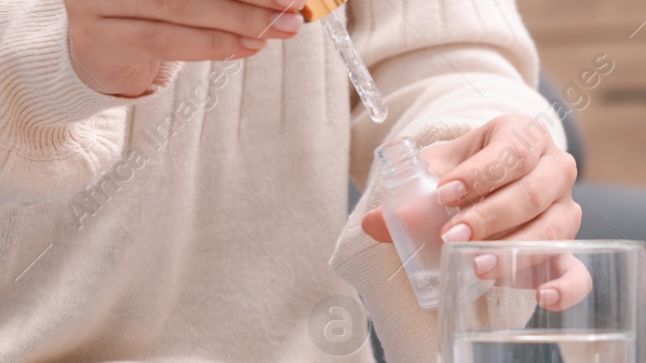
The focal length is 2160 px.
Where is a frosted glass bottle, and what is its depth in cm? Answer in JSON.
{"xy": [413, 216], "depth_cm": 100.8}
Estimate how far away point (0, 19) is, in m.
1.013
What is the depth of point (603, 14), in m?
2.291
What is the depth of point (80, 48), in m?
0.984
